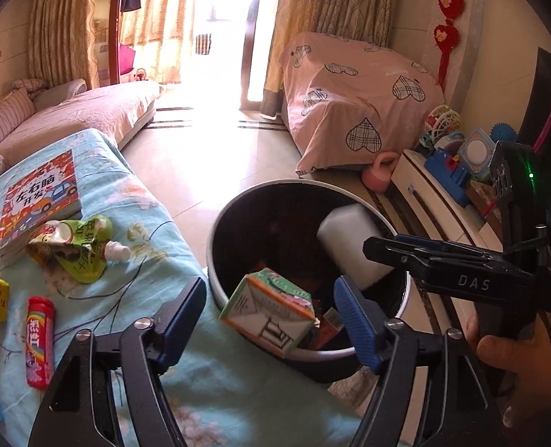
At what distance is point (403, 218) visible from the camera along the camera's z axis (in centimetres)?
109.2

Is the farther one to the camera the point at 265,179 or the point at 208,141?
the point at 208,141

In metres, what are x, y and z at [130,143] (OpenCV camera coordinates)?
(-1.040, -0.574, 1.305)

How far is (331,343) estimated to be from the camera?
0.25 m

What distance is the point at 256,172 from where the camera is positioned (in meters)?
1.24

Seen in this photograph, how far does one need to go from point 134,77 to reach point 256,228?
328.0cm

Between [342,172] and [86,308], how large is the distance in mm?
1376

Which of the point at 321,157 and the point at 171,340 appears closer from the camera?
the point at 171,340

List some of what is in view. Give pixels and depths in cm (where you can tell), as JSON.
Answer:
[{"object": "red candy tube", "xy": [40, 341]}, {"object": "light blue floral cloth", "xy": [140, 258], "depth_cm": 18.4}, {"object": "green spouted pouch", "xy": [78, 247], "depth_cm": 16.2}, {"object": "white foam block", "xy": [349, 245]}, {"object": "pink kettlebell", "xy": [380, 172], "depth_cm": 115.1}]

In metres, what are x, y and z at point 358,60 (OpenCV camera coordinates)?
(0.545, -1.038, 1.096)

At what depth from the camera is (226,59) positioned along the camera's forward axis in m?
2.53

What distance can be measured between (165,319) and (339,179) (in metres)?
1.28

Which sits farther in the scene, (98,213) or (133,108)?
(133,108)

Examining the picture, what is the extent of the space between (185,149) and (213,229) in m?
1.33

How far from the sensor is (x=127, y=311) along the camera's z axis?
0.15 m

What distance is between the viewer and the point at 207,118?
173.8 cm

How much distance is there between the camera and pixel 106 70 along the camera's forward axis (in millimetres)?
1375

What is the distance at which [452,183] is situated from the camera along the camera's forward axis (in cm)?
74.0
